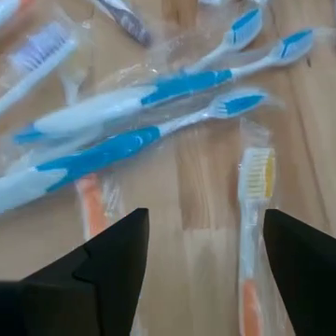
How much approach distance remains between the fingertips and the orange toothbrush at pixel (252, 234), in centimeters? 3.5 cm
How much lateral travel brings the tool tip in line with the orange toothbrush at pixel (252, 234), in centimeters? right 2.7 cm
